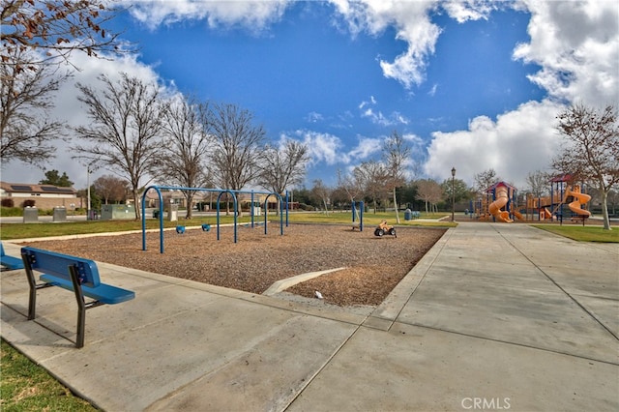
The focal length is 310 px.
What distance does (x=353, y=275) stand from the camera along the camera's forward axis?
6.01 m

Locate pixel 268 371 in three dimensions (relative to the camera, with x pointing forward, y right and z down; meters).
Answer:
(2.49, -0.34, 1.35)

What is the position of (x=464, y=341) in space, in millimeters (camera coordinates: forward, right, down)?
(3035, 1540, 1348)

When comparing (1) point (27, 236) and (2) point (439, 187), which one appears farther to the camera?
(2) point (439, 187)

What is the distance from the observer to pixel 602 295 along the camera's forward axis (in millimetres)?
4629

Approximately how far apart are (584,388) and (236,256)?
7347 mm

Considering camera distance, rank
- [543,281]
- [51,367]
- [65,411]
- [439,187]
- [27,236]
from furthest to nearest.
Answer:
[439,187] → [27,236] → [543,281] → [51,367] → [65,411]

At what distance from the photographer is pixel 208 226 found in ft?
53.1

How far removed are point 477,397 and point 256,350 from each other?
182 cm

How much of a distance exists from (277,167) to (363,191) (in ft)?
59.9

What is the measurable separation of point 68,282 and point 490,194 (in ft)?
130

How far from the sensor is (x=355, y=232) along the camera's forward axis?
54.8 feet

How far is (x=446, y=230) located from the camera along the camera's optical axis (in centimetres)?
1736

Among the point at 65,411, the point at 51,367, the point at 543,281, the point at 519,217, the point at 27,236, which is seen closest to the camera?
the point at 65,411

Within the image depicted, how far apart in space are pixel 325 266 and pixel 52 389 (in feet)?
17.8

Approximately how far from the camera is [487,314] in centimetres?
382

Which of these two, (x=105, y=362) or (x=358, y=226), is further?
(x=358, y=226)

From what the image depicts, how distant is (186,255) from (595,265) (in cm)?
1005

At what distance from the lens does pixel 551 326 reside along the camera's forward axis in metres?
3.44

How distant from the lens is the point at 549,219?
3038 cm

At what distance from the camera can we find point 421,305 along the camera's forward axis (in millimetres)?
4172

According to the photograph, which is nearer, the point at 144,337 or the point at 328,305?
the point at 144,337

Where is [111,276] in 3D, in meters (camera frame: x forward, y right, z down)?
(5.88, -3.80, 1.35)
